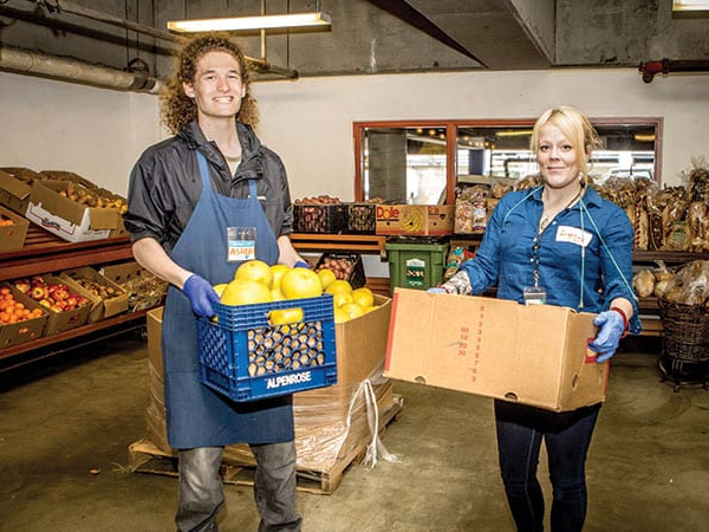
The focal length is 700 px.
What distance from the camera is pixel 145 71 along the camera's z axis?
297 inches

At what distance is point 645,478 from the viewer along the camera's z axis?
3.52m

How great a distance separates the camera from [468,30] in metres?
5.40

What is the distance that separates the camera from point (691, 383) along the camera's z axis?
16.8 ft

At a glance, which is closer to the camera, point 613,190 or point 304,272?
point 304,272

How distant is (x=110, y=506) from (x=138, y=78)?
5120mm

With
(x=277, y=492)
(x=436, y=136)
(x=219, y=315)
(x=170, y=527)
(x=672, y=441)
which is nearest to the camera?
(x=219, y=315)

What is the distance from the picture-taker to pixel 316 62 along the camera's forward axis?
783 cm

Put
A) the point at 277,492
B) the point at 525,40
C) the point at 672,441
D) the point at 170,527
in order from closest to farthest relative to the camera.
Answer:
the point at 277,492 → the point at 170,527 → the point at 672,441 → the point at 525,40

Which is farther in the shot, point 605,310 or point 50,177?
point 50,177

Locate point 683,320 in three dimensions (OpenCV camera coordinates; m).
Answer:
(2.36, 0.39, 4.95)

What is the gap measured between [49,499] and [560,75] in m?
5.99

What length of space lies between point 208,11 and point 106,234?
3379 mm

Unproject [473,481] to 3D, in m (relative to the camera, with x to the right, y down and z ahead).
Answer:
(0.60, 1.08, 3.50)

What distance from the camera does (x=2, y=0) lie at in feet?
17.8

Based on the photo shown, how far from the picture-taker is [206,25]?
544 centimetres

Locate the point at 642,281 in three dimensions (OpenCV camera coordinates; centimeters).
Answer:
(239, 13, 573)

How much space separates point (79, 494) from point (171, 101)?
2.10 m

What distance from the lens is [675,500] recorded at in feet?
10.8

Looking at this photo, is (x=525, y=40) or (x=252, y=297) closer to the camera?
(x=252, y=297)

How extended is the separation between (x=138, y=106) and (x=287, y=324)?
7.17 m

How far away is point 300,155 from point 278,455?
607 centimetres

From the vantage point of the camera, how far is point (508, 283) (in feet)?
7.37
